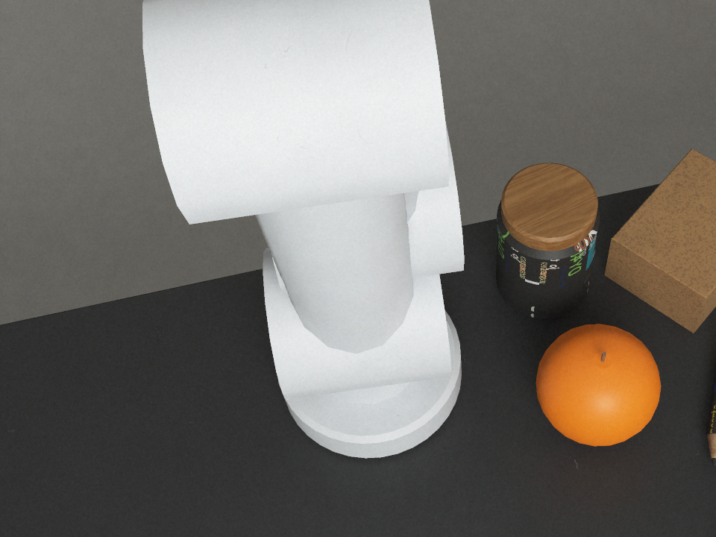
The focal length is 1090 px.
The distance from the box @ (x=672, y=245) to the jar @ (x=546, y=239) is 10.9 cm.
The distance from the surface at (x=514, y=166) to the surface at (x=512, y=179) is 104.0 cm.
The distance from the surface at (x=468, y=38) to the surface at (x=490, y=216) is 37.4 cm.
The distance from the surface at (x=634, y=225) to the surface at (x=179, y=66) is 45.2 cm.
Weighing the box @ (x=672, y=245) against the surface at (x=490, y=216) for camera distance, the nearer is the box @ (x=672, y=245).
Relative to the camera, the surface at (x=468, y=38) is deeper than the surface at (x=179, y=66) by 150.2 cm.
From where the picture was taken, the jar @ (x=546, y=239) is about 70.5 cm away.
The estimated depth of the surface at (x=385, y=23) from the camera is 39.8 cm.
